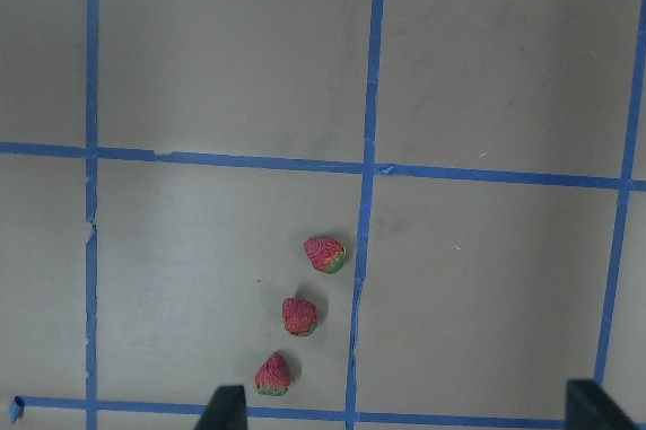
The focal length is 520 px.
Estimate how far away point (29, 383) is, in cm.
48.6
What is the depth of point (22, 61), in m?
0.447
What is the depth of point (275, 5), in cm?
44.8
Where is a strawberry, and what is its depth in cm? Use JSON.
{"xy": [324, 252], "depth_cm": 45.3}
